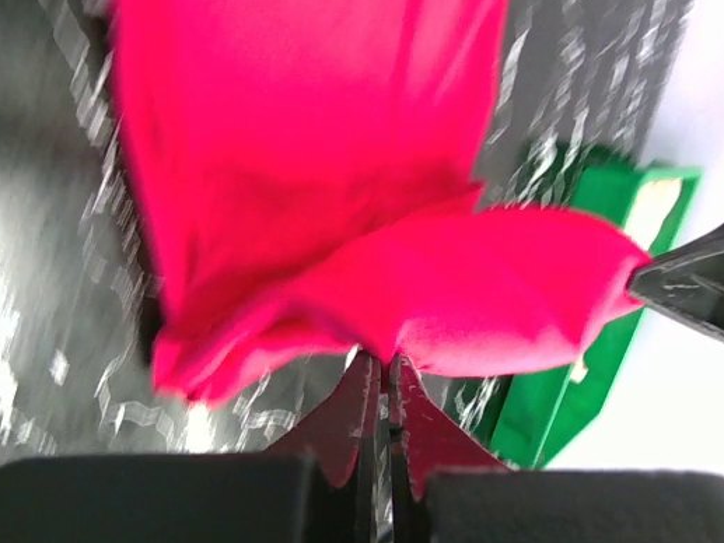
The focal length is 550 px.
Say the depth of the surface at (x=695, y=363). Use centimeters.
70.2cm
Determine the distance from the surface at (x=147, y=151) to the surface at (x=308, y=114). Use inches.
2.9in
